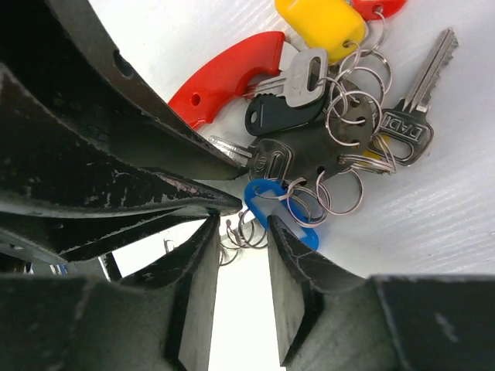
Relative to the yellow-tagged key, the gripper is on the left.
Along the image's vertical axis, the red plastic handle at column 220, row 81 is displaced from the yellow-tagged key in this direction: down.
Horizontal side of the red plastic handle where the fingertips appear: right
